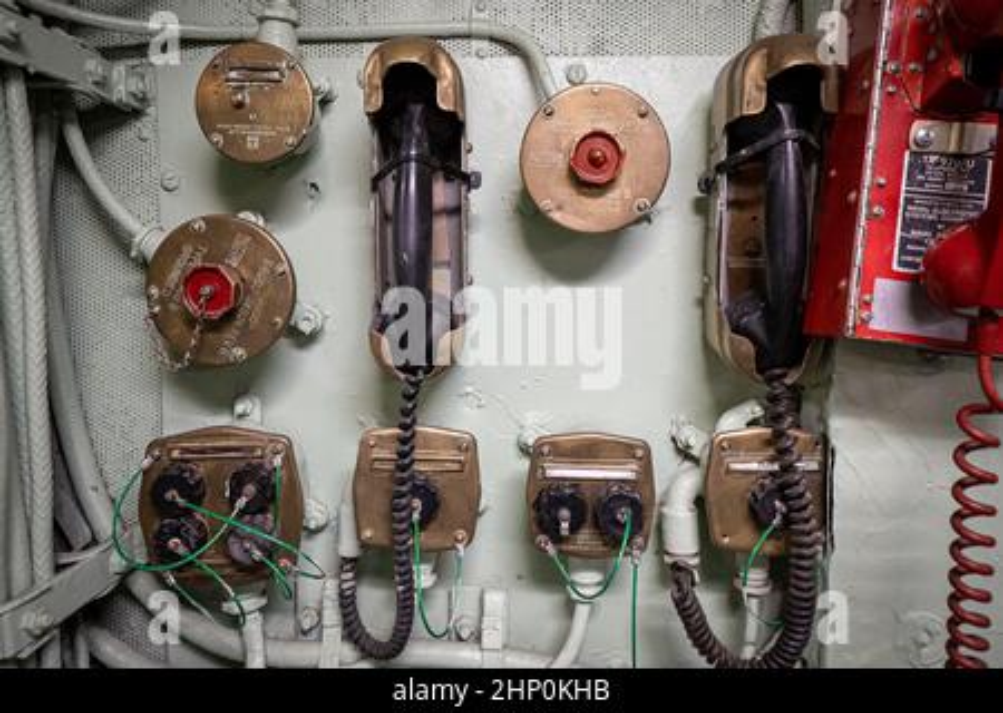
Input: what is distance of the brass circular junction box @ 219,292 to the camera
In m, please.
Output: Approx. 0.549 m
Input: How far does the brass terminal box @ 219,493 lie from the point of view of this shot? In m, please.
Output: Approx. 0.582 m
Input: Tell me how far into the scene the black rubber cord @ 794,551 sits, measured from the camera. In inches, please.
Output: Approx. 21.0 in
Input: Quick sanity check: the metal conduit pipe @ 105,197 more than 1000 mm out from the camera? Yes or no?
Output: No
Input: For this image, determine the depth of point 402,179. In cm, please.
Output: Approx. 52.1 cm
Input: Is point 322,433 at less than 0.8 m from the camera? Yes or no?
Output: Yes
